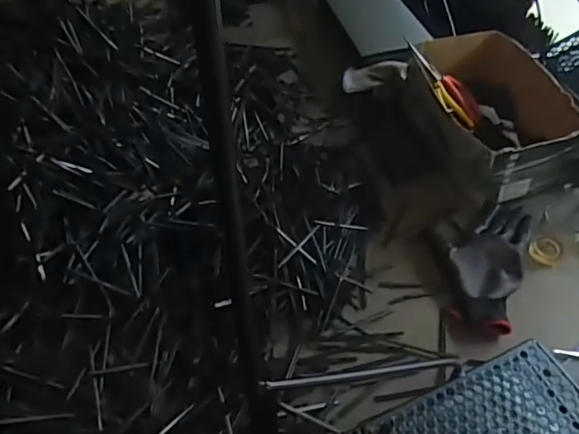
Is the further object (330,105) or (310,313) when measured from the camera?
(330,105)

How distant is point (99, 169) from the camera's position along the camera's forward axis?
70.9 cm

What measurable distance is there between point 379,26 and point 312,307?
654 millimetres

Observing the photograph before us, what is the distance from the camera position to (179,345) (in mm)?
629

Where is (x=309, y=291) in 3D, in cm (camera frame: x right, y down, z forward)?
(2.5, 9.2, 65.8)

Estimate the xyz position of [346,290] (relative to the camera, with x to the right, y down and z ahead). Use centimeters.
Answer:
(7.4, 9.5, 68.5)

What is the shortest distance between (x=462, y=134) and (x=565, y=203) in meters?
0.196

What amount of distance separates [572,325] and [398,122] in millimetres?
450

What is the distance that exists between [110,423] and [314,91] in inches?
25.43

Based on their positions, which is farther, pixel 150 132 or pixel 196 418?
pixel 150 132

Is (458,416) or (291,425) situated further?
(291,425)

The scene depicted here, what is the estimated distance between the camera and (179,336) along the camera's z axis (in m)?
0.634

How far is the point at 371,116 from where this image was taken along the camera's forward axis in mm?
952

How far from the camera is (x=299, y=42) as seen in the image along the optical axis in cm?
101.0

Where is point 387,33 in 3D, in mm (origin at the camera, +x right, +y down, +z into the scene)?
(197, -370, 1061)

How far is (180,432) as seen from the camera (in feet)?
1.834

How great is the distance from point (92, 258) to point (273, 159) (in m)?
0.299

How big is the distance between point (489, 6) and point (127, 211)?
111.0 cm

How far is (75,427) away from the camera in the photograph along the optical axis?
0.563 m

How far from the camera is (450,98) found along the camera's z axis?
0.867m

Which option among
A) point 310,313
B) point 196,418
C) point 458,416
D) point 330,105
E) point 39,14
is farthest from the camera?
point 330,105

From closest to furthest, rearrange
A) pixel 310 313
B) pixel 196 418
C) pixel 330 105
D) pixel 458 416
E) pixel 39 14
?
pixel 458 416 < pixel 196 418 < pixel 310 313 < pixel 39 14 < pixel 330 105

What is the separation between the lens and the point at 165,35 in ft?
3.381
